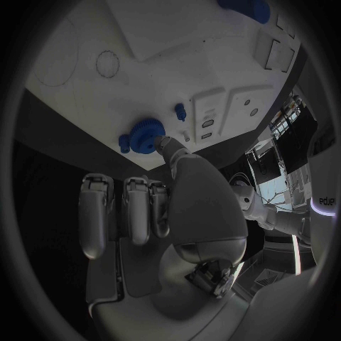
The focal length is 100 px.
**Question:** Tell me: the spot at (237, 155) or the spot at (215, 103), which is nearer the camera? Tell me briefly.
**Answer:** Closer: the spot at (215, 103)

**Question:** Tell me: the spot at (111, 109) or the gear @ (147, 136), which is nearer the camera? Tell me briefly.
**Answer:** Closer: the spot at (111, 109)

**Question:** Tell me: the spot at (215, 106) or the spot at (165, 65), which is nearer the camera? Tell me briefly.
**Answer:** Closer: the spot at (165, 65)

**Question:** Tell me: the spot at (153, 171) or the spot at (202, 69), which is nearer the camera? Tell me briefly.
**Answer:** Closer: the spot at (202, 69)

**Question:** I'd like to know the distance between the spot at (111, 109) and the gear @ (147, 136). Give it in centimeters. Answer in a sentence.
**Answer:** They're about 6.0 cm apart.

